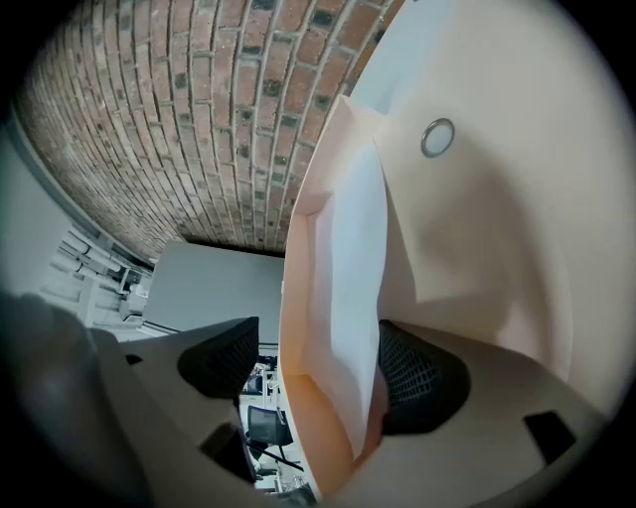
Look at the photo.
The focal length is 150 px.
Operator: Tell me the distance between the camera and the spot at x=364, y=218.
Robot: Around 12.0cm.
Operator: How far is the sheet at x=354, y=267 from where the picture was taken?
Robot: Its depth is about 12.3cm.
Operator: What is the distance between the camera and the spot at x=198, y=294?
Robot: Around 64.1cm.
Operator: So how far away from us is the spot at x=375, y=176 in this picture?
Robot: Estimated at 11.2cm.
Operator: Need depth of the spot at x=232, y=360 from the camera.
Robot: Roughly 5.5cm from the viewpoint.
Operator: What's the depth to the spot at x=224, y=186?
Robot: Maybe 47.3cm.
